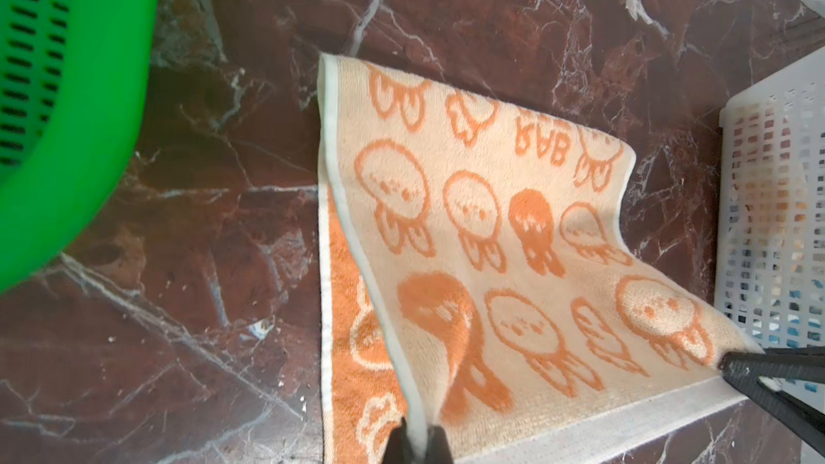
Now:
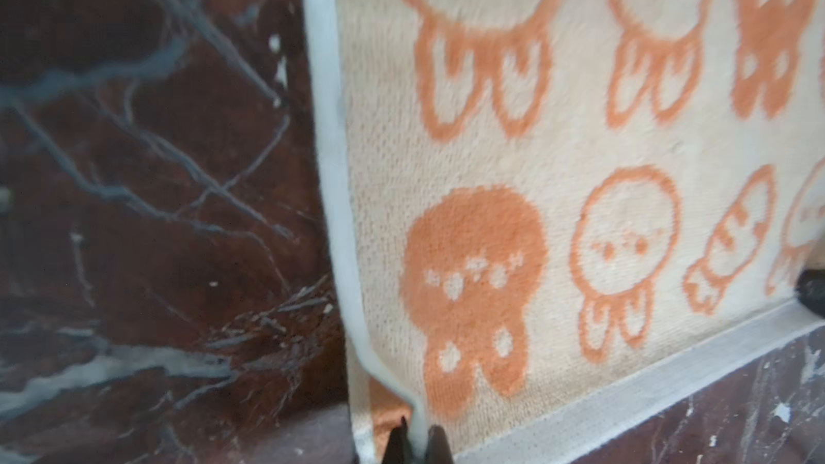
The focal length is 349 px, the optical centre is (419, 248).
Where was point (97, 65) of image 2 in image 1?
[241, 424]
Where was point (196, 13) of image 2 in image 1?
[275, 397]
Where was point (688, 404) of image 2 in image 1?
out of view
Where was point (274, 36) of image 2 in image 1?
[302, 396]
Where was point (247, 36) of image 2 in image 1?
[292, 399]
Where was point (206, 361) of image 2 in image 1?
out of view
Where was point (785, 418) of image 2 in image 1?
out of view
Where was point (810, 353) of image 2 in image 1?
out of view
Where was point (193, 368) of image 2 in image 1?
out of view
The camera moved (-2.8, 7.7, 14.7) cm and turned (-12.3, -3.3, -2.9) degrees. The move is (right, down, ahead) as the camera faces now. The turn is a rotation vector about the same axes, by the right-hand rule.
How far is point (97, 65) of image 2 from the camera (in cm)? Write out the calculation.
Match in image 1: (241, 424)
Lens distortion: small, but non-square pixels can throw off triangulation
Depth: about 6.8 cm
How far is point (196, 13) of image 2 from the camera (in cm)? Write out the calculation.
Match in image 1: (275, 397)
Lens distortion: small, but non-square pixels can throw off triangulation
Depth: about 7.2 cm
